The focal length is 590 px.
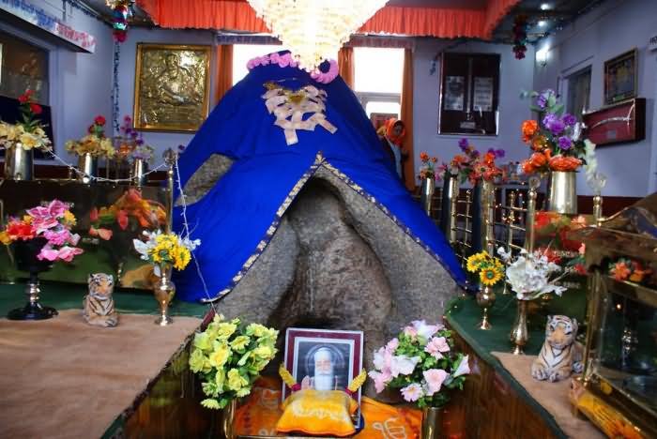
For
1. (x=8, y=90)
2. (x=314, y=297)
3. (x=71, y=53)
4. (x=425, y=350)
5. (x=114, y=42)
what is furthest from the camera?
(x=114, y=42)

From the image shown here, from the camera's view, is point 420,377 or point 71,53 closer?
point 420,377

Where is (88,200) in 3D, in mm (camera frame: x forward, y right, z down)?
(2988, -1214, -97)

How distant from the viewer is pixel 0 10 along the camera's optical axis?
4.76 m

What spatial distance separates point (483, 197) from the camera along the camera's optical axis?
3.59 m

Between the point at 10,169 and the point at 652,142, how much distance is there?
481cm

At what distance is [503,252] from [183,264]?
4.60 feet

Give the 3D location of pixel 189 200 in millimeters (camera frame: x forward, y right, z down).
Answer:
(4074, -962, -133)

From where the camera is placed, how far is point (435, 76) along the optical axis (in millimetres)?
8008

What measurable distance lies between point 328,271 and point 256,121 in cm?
113

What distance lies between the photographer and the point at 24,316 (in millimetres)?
2465

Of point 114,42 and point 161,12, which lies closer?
point 161,12

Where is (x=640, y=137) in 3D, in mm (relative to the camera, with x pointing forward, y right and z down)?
(5027, 2658, -699)

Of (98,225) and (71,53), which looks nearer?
(98,225)

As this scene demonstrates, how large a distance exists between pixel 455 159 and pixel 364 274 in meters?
1.24

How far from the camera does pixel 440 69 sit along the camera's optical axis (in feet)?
26.1

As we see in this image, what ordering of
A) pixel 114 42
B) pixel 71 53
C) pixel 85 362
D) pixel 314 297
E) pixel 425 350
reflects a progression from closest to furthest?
pixel 85 362, pixel 425 350, pixel 314 297, pixel 71 53, pixel 114 42

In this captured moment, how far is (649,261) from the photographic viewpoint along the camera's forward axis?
1294 mm

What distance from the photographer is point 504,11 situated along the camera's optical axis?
597cm

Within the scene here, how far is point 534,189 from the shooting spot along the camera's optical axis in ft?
8.37

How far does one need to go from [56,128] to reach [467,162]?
458cm

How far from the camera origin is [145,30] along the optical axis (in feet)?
26.4

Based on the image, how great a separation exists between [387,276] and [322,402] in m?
0.84
